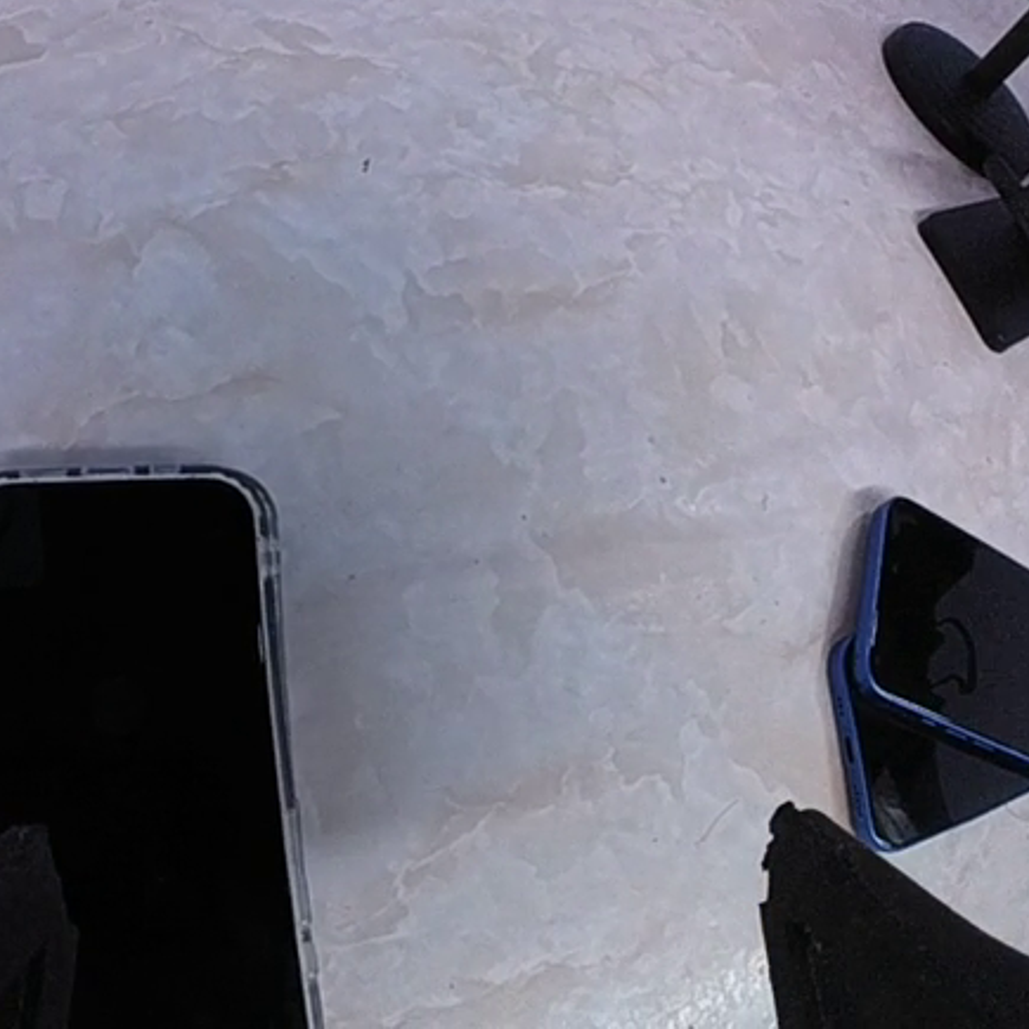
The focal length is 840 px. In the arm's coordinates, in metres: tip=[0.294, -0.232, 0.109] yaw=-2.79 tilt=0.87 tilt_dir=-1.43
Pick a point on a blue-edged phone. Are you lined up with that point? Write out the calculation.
Blue-edged phone: pixel (914, 781)
Spot straight below the gripper: (316, 835)
Offset right in the picture ≈ 0.179 m
Offset up in the picture ≈ -0.003 m
Picture right, in the arm's axes = (cos(yaw), sin(yaw)) = (cos(-2.79), sin(-2.79)) = (-0.939, -0.344)
Picture up, in the arm's axes = (-sin(yaw), cos(yaw)) = (0.344, -0.939)
Move = offset right × picture right + offset up × picture up = 0.179 × (-0.939, -0.344) + (-0.003) × (0.344, -0.939) = (-0.169, -0.059) m
New position = tip + move = (0.294, -0.232) + (-0.169, -0.059) = (0.125, -0.291) m
Length of the move = √((-0.169)² + (-0.059)²) = 0.179 m
Lined up (within 0.02 m)? 0.179 ≥ 0.02, so no
